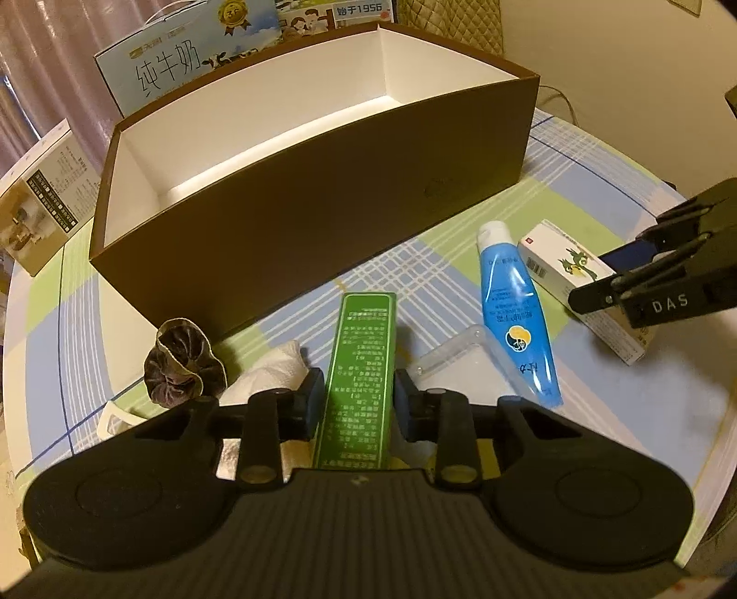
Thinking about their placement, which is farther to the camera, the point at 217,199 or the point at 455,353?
the point at 455,353

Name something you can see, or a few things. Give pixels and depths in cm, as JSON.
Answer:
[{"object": "big brown box", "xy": [322, 194], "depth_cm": 19.8}, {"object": "long green carton", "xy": [363, 368], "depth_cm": 14.9}, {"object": "dark scrunchie", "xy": [182, 363], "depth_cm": 19.5}]

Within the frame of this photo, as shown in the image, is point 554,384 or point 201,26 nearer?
point 554,384

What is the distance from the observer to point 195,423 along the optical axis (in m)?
0.08

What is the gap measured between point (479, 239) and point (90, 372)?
35.8cm

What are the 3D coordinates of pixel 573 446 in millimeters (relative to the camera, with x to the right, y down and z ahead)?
(48, 35, 61)

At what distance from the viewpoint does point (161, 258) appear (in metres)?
0.17

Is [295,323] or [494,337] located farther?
[295,323]

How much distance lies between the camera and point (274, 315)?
253 mm

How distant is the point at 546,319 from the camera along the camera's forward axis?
221 millimetres

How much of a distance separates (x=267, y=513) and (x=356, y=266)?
0.23 meters

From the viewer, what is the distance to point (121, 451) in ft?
0.19

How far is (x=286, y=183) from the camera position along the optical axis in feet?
0.59

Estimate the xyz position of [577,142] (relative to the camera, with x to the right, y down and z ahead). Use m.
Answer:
(0.272, -0.188, 0.338)

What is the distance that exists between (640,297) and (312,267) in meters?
0.21

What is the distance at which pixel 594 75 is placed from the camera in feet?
1.90

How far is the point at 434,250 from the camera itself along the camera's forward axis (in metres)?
0.27

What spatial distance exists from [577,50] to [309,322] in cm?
92.0
